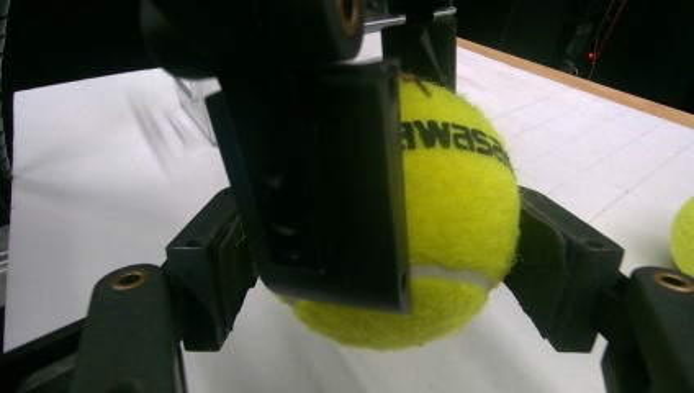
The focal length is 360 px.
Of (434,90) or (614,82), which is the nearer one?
(434,90)

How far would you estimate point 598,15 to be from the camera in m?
1.453

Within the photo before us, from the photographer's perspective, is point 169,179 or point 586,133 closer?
point 169,179

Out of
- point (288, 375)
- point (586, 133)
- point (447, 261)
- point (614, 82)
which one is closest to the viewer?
point (447, 261)

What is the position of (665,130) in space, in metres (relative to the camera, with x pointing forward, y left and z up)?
(0.314, -0.285, 0.060)

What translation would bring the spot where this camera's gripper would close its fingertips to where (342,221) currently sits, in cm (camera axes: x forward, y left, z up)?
(-5.5, 0.9, 0.4)

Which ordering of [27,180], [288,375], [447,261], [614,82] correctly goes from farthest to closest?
[614,82], [27,180], [288,375], [447,261]

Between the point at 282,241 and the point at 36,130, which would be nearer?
the point at 282,241

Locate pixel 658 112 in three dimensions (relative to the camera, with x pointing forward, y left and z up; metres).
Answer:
(0.363, -0.323, 0.088)

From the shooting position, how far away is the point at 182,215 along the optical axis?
20.7 centimetres

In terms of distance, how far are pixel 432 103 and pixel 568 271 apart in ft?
0.131

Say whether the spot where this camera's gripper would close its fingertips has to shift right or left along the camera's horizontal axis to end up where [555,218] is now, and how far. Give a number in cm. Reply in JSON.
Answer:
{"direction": "right", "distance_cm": 3.5}

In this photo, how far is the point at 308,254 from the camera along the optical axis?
61 millimetres

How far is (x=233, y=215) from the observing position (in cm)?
8.2

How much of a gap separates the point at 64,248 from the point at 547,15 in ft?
4.938

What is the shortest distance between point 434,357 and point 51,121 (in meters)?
0.331

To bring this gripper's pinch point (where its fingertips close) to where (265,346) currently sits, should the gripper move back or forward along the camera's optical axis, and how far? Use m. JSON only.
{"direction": "forward", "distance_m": 0.037}

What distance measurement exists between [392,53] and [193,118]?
0.720ft

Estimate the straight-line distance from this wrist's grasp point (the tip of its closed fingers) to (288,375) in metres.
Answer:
0.076

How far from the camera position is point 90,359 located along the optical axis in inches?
1.94

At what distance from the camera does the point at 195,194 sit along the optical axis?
0.222 m

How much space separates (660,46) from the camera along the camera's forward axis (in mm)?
1270

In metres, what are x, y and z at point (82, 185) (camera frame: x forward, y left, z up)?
(0.224, 0.167, 0.007)

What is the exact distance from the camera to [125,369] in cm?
4.8

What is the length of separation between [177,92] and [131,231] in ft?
0.607

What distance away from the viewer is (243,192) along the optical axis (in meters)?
0.056

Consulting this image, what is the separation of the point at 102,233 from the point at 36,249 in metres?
0.029
